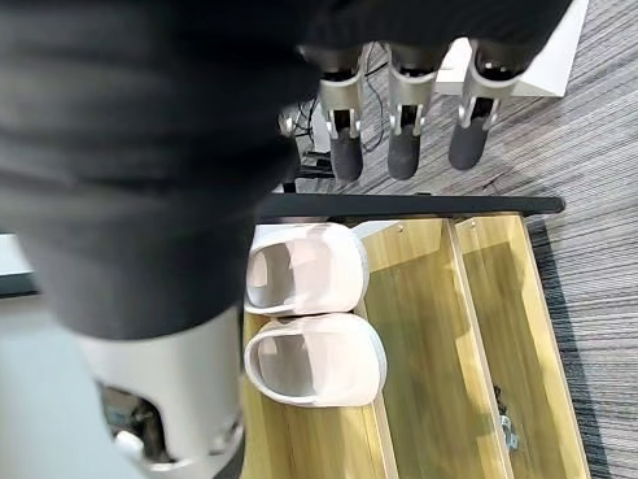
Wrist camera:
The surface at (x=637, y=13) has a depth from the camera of 57cm.
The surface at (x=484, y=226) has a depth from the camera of 67cm.
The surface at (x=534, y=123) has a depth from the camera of 70cm.
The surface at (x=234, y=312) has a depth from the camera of 6cm.
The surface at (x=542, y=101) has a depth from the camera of 69cm.
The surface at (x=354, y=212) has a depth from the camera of 43cm.
